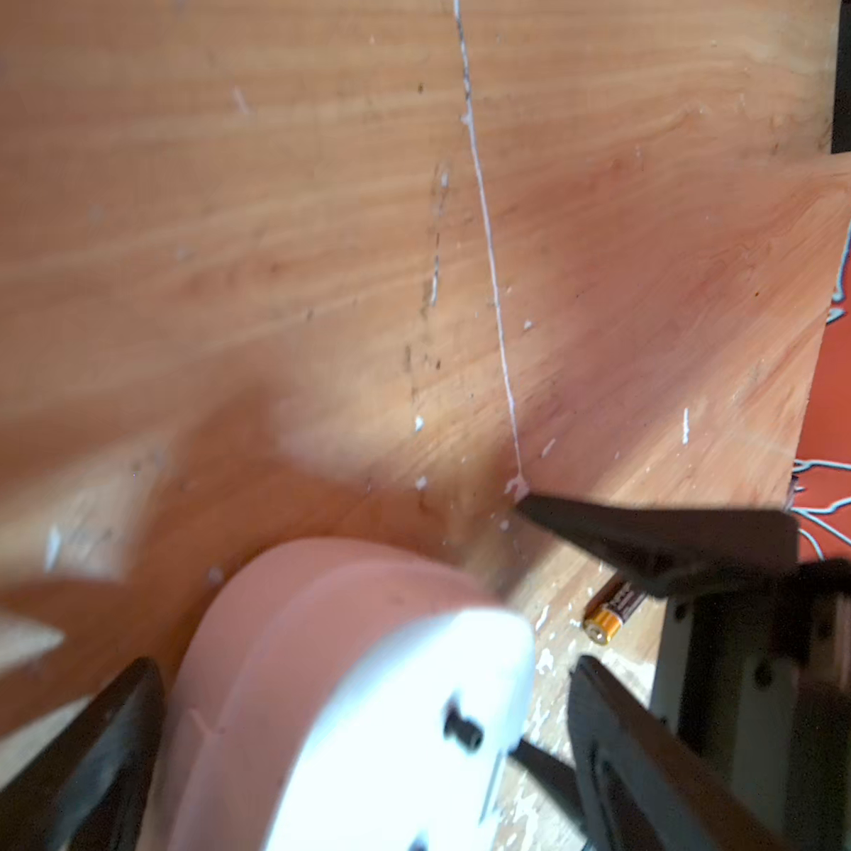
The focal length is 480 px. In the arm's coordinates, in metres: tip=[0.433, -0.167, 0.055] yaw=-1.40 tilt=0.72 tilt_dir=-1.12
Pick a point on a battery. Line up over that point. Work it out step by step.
Battery: pixel (617, 610)
Spot straight below the gripper: (367, 681)
Gap right in the image: about 0.194 m
Gap up in the image: about -0.093 m (as if seen from straight overhead; perspective puts the point's pixel above the landing spot)
Image right, in the arm's axes = (cos(yaw), sin(yaw)) = (cos(-1.40), sin(-1.40)) = (0.170, -0.985)
Image up, in the arm's axes = (-sin(yaw), cos(yaw)) = (0.985, 0.170)
Move = gap right * image right + gap up * image up = 0.194 * (0.170, -0.985) + (-0.093) * (0.985, 0.170) = (-0.059, -0.207) m
Target = tip + move = (0.433, -0.167) + (-0.059, -0.207) = (0.374, -0.374) m
Length of the move = sqrt((-0.059)^2 + (-0.207)^2) = 0.215 m
Lined up to begin with (within 0.02 m)? 0.215 >= 0.02, so no
